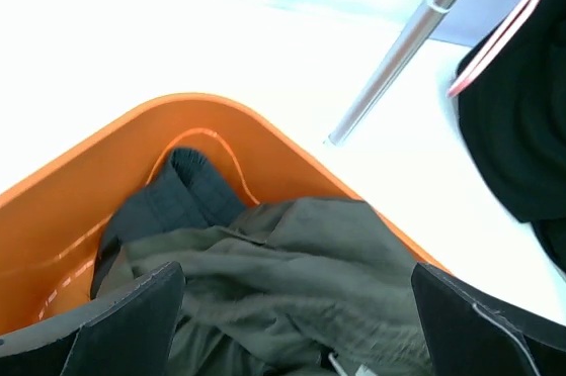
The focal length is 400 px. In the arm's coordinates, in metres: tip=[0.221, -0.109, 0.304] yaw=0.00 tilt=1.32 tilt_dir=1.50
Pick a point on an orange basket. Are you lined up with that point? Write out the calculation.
Orange basket: at (102, 201)
Spot straight below the gripper: (236, 346)
Error right in the image ~ -0.126 m
Error up in the image ~ 0.117 m
Image right, in the arm's axes = (cos(yaw), sin(yaw)) = (cos(0.00), sin(0.00)) = (1.000, 0.000)
Image up, in the arm's axes = (-sin(yaw), cos(yaw)) = (0.000, 1.000)
Move = error right * image right + error up * image up = -0.126 * (1.000, 0.000) + 0.117 * (0.000, 1.000) = (-0.126, 0.117) m
New position = tip + move = (0.221, -0.109) + (-0.126, 0.117) = (0.095, 0.008) m
Distance to move = sqrt((-0.126)**2 + 0.117**2) = 0.172 m
Lined up (within 0.02 m)? 0.172 >= 0.02, so no
